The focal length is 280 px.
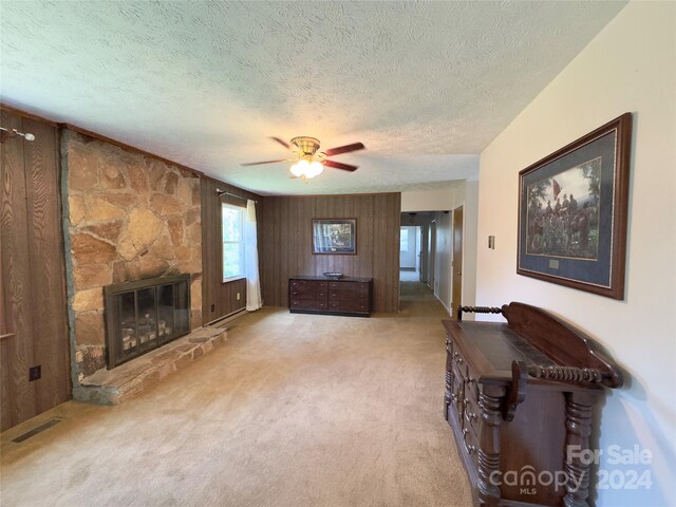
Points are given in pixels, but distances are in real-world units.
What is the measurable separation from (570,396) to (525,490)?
0.52 m

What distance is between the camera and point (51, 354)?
227 centimetres

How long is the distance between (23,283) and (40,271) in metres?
0.13

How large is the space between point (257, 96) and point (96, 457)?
2516 mm

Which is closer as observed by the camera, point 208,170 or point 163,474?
point 163,474

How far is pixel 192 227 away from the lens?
383cm

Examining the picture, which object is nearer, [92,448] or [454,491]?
[454,491]

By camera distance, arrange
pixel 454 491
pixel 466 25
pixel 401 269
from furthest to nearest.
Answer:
1. pixel 401 269
2. pixel 454 491
3. pixel 466 25

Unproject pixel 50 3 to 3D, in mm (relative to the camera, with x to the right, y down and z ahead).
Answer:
(-1152, -1000, 1117)

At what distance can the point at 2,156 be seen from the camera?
6.48 ft

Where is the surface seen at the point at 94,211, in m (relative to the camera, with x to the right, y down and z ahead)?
(-2.22, -0.38, 2.55)

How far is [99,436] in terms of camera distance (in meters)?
1.96

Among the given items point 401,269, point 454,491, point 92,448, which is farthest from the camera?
point 401,269

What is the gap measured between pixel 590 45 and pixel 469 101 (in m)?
0.64

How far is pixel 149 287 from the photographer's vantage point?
3098 mm

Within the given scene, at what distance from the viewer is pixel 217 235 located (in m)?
4.50

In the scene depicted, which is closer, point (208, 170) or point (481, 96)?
point (481, 96)

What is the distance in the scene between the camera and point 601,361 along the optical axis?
1.13 metres

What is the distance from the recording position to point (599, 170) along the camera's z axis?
1.21m

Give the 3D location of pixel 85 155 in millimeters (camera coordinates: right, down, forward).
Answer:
(-2225, -860, 2455)

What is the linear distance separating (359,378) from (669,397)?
2230 millimetres

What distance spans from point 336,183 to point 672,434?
13.6 feet

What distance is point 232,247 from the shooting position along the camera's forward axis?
16.6 feet
